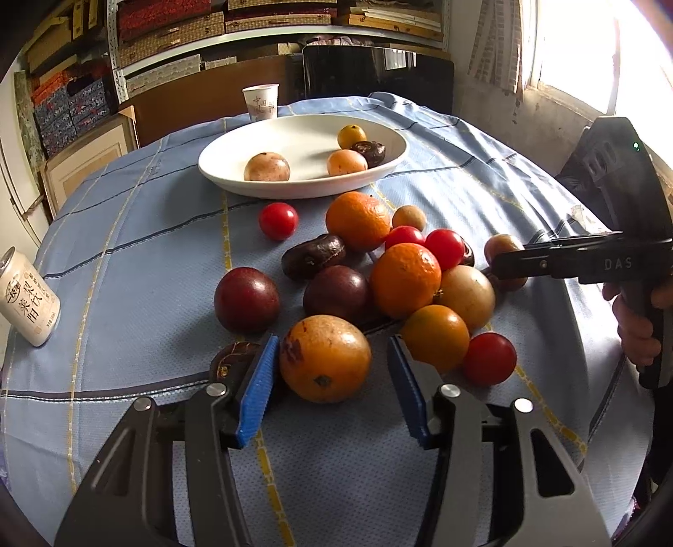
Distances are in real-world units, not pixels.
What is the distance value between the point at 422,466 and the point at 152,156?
61.3 cm

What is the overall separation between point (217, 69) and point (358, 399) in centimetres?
139.4

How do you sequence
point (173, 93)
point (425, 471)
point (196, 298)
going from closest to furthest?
point (425, 471), point (196, 298), point (173, 93)

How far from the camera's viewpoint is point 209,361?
14.1 cm

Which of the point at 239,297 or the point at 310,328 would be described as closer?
the point at 310,328

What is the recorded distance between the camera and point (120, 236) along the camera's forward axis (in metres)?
0.224

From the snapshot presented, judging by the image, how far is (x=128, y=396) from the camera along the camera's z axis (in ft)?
0.386

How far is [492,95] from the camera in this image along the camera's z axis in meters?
1.036

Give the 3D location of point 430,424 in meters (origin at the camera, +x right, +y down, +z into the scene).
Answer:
(0.029, 0.044, 0.064)

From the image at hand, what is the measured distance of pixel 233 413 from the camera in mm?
67

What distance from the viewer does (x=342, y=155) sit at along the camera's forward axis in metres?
0.240

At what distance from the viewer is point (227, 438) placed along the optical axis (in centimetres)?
5.9

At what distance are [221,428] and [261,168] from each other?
8.69 inches

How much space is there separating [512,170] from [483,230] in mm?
220

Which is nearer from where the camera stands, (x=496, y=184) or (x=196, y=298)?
(x=196, y=298)

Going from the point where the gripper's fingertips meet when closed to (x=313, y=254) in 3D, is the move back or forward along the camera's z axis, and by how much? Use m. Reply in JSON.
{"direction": "forward", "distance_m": 0.026}

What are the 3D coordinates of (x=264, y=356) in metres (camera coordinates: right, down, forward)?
(-0.027, 0.032, 0.099)

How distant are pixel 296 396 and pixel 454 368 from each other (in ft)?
0.301

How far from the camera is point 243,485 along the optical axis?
92 millimetres

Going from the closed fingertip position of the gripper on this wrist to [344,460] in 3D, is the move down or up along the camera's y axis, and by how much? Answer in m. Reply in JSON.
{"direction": "down", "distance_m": 0.055}

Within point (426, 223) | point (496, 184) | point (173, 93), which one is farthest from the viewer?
point (173, 93)

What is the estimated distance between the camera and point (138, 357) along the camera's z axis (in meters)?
0.137

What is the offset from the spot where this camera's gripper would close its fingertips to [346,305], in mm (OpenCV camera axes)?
(8, -20, 5)

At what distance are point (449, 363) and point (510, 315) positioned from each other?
85mm

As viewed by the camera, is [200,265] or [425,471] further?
[200,265]

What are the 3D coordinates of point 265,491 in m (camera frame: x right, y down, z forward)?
(-0.033, 0.105, 0.091)

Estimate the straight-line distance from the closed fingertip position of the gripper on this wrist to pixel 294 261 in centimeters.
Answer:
5.9
